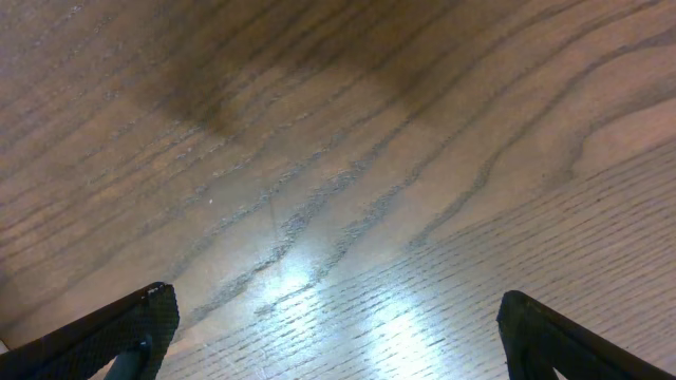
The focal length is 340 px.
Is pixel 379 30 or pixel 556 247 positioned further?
pixel 556 247

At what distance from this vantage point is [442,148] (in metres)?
0.14

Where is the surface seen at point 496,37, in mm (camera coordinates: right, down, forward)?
(64, -59, 134)

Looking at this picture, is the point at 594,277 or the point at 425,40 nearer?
the point at 425,40

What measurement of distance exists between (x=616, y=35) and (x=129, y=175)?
0.680ft

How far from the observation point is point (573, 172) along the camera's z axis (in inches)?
5.84

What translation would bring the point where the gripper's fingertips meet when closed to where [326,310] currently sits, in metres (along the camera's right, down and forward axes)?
(-0.004, 0.024, 0.070)

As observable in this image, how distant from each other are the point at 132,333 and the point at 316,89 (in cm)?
10.3

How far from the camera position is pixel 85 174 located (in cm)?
14.6

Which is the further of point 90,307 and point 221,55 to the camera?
point 90,307

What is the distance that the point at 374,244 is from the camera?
0.513 ft

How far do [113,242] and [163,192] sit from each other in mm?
35

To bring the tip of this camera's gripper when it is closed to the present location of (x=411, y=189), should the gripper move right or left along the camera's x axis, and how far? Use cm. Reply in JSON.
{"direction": "right", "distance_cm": 3.4}

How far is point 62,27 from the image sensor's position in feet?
0.43

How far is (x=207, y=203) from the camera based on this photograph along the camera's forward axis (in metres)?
0.15

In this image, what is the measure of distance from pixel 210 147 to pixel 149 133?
0.03 m

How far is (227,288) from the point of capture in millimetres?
162

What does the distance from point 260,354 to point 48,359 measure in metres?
0.12

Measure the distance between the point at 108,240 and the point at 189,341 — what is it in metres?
0.06

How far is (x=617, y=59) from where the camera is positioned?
0.14m

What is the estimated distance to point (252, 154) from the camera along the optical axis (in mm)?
145

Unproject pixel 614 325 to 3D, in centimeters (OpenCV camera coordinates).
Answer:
(13.9, 6.8, 16.9)

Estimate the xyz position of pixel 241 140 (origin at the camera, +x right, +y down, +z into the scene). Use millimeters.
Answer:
(-39, -20, 143)

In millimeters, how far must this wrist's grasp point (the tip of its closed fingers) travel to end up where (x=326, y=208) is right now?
63

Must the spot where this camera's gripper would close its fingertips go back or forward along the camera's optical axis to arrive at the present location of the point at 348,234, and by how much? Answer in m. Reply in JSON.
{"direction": "forward", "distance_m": 0.060}
